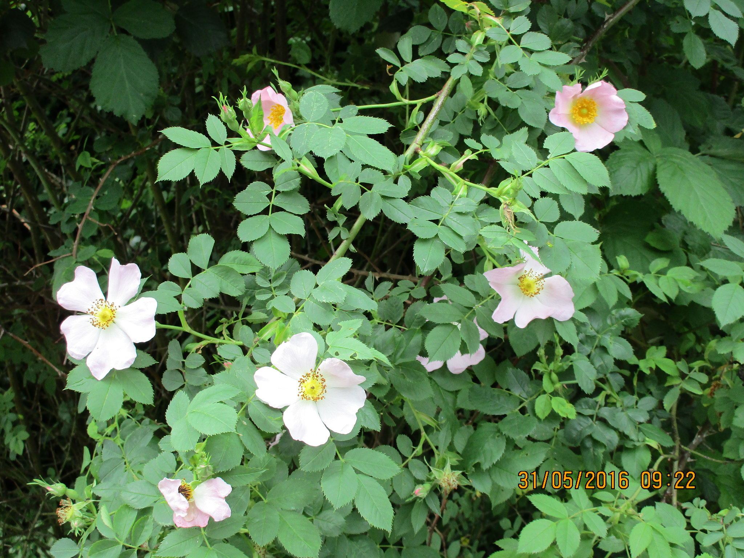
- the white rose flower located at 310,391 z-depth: 32.4 cm
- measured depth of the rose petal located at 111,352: 33.2 cm
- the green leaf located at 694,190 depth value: 46.4 cm
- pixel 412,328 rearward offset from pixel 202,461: 9.6 cm
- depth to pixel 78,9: 48.3 cm
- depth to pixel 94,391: 32.8 cm
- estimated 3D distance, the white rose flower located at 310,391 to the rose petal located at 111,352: 9.4 cm
